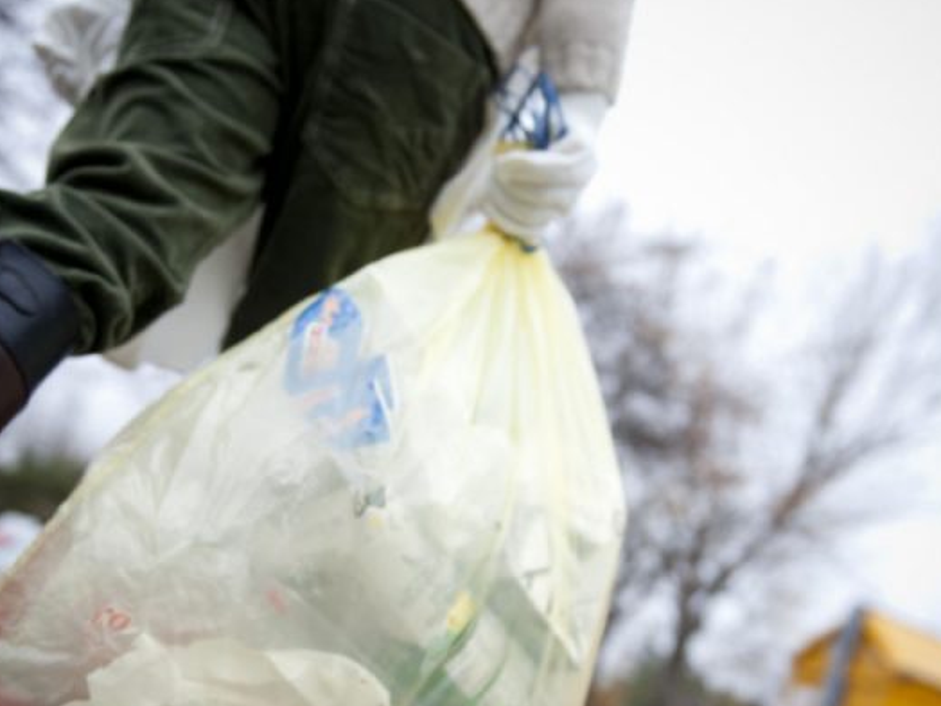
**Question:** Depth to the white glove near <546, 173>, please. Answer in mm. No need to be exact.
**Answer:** 1051 mm

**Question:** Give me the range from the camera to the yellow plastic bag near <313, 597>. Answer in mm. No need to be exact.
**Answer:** 850 mm

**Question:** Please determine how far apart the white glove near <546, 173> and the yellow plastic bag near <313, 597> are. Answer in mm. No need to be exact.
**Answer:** 450 mm

